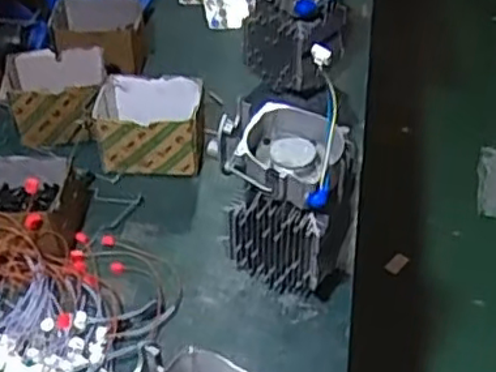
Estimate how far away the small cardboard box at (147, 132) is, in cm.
104.8
